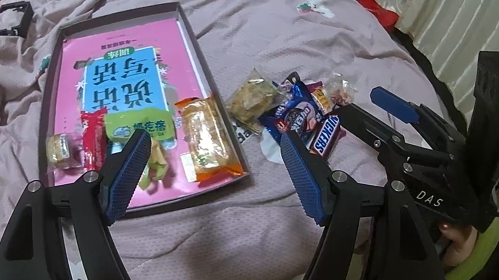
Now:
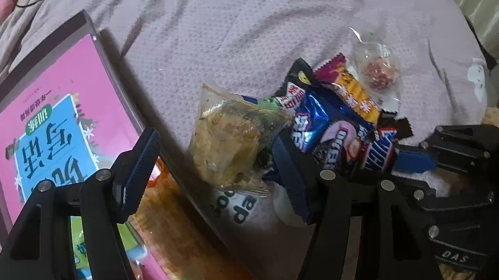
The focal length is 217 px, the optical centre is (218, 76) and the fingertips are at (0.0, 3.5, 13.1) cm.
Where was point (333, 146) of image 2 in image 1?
[301, 114]
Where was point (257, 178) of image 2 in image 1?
[257, 124]
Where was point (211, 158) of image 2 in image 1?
[245, 101]
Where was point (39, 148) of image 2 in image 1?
[114, 69]
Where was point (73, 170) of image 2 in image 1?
[142, 87]
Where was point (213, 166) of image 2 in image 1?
[244, 106]
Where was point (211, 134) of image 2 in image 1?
[249, 91]
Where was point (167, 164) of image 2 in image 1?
[214, 95]
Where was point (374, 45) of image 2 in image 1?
[340, 81]
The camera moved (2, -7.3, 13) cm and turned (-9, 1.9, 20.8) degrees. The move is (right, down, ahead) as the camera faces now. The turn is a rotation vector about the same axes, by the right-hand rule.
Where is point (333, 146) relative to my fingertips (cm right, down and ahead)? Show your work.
In image 1: (301, 114)
Lens distortion: too large to triangulate
Estimated depth ≈ 11.8 cm
Right of the camera ≈ 7.3 cm
Down from the camera ≈ 4.4 cm
Offset = (right, down, depth) − fingertips = (7.3, 4.4, 11.8) − (0.0, 3.5, 13.1) = (7.3, 0.9, -1.3) cm
Between the fingers? no
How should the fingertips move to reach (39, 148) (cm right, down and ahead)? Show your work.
In image 1: (114, 69)
Lens distortion: too large to triangulate
Estimated depth ≈ 15.6 cm
Right of the camera ≈ -18.3 cm
Down from the camera ≈ 7.4 cm
Offset = (right, down, depth) − fingertips = (-18.3, 7.4, 15.6) − (0.0, 3.5, 13.1) = (-18.3, 3.9, 2.5) cm
Between the fingers? no
